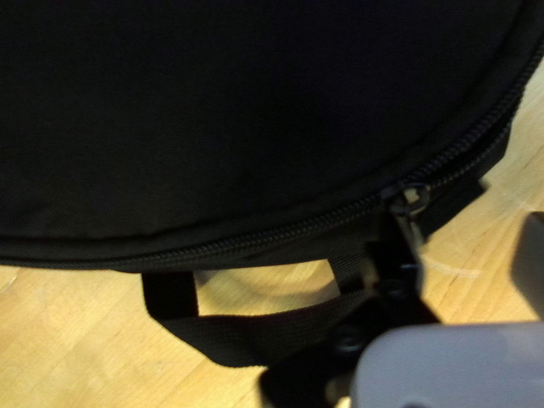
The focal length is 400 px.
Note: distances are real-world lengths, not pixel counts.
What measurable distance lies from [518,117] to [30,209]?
0.731 ft

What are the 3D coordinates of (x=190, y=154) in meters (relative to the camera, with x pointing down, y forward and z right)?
(-0.016, 0.133, -0.027)

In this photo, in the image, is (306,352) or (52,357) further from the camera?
(52,357)

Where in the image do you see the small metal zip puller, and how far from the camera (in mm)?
(414, 197), 121 mm

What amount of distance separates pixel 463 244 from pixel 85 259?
6.69 inches

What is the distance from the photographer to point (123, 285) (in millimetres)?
227

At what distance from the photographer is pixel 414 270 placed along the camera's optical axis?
115mm

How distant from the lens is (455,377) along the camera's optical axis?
0.068 m

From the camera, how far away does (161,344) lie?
21.9 cm

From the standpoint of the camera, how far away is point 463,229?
0.195 metres

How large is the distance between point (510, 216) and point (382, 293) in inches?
4.81

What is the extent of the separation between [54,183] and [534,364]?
0.499ft

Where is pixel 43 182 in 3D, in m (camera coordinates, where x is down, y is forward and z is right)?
(-0.008, 0.148, -0.081)

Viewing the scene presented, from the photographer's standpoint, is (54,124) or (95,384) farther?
(95,384)

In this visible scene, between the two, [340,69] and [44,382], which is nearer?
[340,69]

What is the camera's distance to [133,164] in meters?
0.137

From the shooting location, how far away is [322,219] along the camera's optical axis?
0.127m

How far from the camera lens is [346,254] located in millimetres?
187
